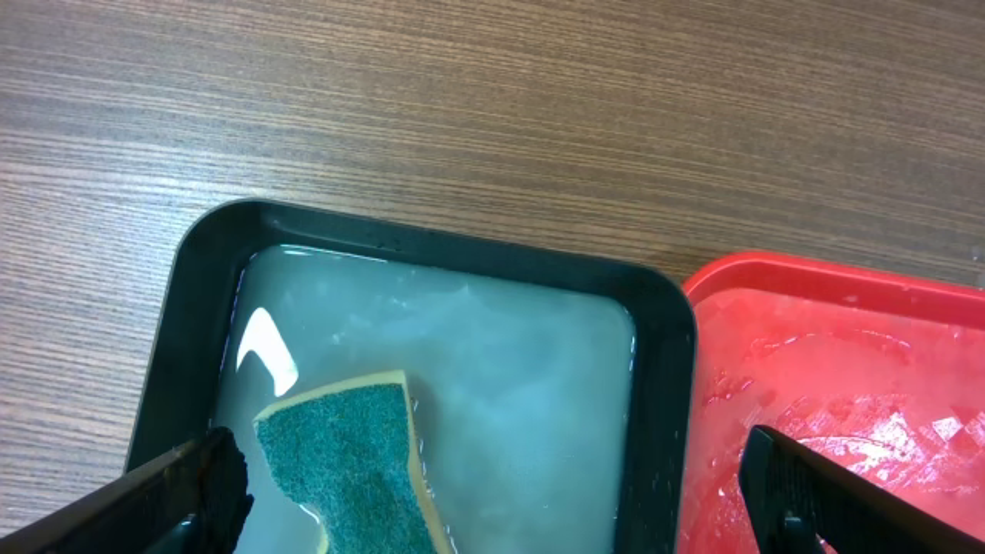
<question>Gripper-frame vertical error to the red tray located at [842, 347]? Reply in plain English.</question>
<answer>The gripper's vertical error to the red tray located at [842, 347], expressed in its own frame, is 5.8 cm down.</answer>
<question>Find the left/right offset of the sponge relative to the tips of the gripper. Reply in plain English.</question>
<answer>Taken left-right from the claw, the sponge is located 5.5 cm left.</answer>
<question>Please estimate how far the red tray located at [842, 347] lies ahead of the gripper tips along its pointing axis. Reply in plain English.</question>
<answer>Measured along the approach axis, the fingertips are short of the red tray by 12.3 cm.</answer>
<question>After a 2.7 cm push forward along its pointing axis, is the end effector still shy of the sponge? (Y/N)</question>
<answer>Y.</answer>
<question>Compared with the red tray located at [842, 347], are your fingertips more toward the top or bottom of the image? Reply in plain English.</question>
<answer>The fingertips are nearer the bottom of the image than the red tray located at [842, 347].</answer>
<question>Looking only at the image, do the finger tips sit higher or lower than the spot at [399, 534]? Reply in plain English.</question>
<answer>The finger tips are higher in the image.</answer>
